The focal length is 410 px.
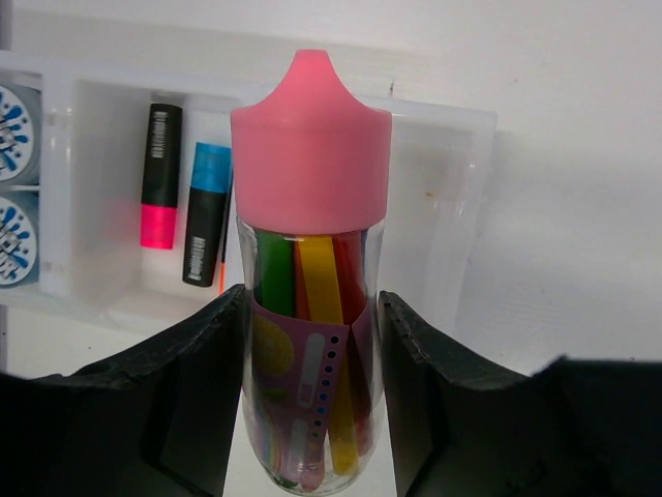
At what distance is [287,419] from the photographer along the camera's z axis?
0.127m

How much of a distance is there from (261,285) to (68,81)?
0.650 ft

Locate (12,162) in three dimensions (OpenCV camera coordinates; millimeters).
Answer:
(-196, -56, 248)

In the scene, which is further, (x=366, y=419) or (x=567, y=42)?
(x=567, y=42)

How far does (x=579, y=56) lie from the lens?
25.4cm

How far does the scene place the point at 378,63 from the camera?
27.3 centimetres

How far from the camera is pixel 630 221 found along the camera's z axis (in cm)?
26.5

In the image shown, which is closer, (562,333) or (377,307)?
(377,307)

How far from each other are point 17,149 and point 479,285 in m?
0.312

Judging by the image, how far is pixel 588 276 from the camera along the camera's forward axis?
0.274 m

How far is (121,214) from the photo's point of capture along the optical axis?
0.935ft

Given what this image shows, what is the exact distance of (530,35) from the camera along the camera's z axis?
0.257m

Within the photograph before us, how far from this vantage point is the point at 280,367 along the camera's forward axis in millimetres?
122

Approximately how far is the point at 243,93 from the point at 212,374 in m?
0.164

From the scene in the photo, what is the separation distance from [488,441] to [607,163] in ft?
0.913

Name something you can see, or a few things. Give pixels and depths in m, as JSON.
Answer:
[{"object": "tray", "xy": [440, 109], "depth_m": 0.201}, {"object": "tube", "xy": [310, 269], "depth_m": 0.112}]

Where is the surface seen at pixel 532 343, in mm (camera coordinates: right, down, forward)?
(143, 65, 287)

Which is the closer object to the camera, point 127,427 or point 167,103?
point 127,427
